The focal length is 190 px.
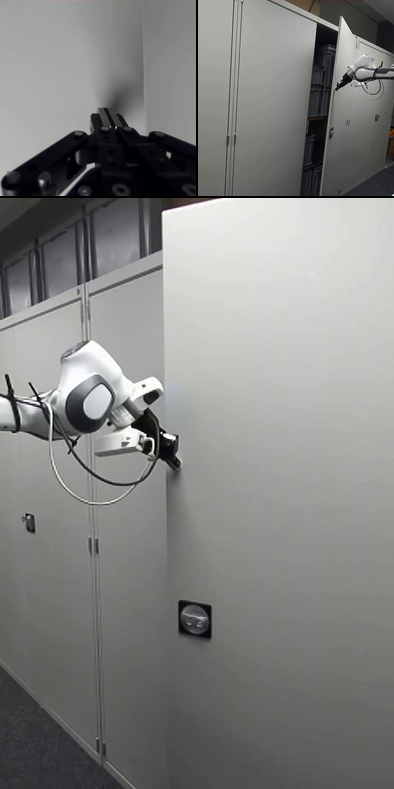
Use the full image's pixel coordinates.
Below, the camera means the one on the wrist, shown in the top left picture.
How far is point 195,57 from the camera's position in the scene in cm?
37.5

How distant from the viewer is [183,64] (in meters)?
0.379

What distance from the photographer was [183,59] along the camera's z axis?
381 mm

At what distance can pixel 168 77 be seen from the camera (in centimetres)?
38.2

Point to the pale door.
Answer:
[6,68]
